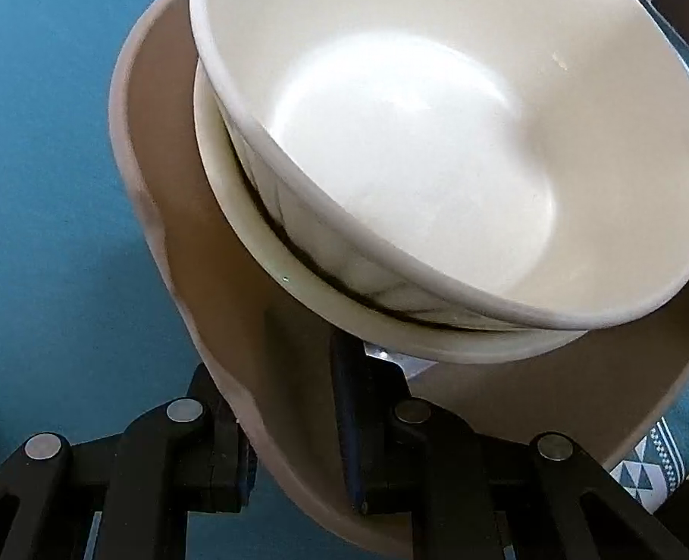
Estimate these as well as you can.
Compute the depth of point column 441, row 46 in camera coordinates. -> Approx. 126 mm.
Compute the depth of point column 36, row 236 in camera coordinates. -> Approx. 165 mm.
Compute the depth of point column 144, row 260 in camera coordinates. -> Approx. 170 mm.
Compute the depth of point column 95, row 53 in camera coordinates. -> Approx. 189 mm.
Compute the depth of point column 166, row 353 in camera coordinates. -> Approx. 163 mm.
